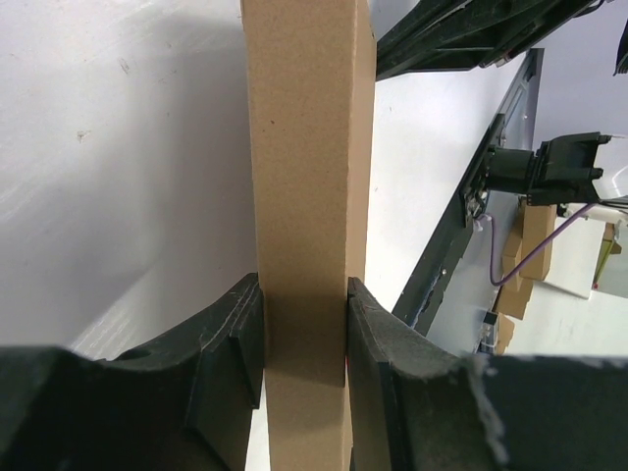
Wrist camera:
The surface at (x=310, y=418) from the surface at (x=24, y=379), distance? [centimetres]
My estimate is 12.4 cm.
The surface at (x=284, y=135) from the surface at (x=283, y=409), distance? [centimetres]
My estimate is 9.8 cm.
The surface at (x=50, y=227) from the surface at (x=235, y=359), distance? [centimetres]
My estimate is 8.2 cm.
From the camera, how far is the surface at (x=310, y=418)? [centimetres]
Approximately 14.2 cm.
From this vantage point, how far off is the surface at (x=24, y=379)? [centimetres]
Maybe 3.3 cm.
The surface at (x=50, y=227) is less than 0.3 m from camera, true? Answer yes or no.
Yes.
